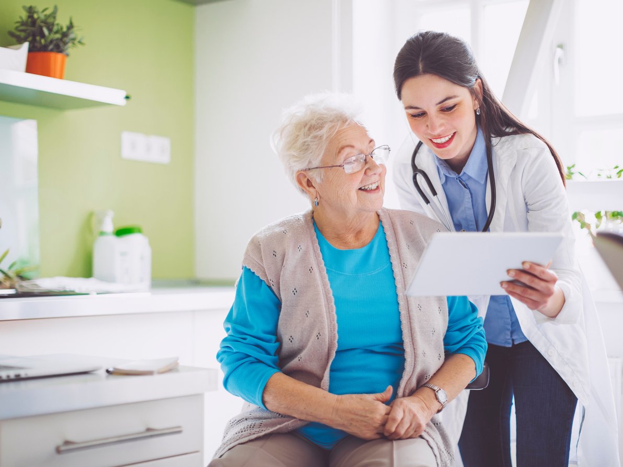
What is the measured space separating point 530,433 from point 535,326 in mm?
264

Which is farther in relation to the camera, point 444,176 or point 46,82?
point 46,82

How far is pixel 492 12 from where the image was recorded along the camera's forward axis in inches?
115

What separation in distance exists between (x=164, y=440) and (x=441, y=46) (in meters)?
1.01

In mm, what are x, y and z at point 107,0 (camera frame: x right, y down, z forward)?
(-825, -945, 2751)

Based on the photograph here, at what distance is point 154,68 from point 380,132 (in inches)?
40.2

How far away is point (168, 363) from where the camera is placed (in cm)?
114

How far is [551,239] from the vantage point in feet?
3.63

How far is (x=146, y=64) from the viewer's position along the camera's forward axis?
9.57 ft

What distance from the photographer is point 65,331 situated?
193 centimetres

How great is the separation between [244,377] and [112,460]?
40cm

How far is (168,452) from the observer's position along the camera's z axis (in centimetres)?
110

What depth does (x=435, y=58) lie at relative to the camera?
150 cm

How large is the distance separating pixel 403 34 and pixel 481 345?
6.20 feet

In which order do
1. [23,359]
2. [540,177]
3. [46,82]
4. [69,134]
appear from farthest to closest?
[69,134] > [46,82] > [540,177] > [23,359]

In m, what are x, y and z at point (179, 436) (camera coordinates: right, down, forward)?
(-0.22, 0.33, 1.11)

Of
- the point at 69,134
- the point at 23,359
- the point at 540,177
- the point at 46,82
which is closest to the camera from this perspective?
the point at 23,359

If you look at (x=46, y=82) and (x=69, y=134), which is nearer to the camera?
(x=46, y=82)

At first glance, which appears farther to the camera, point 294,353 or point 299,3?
point 299,3

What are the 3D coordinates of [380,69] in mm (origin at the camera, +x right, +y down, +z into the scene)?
(297, -709, 2903)

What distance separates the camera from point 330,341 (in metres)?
1.43

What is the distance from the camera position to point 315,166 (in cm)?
158

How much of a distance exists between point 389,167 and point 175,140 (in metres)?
0.97
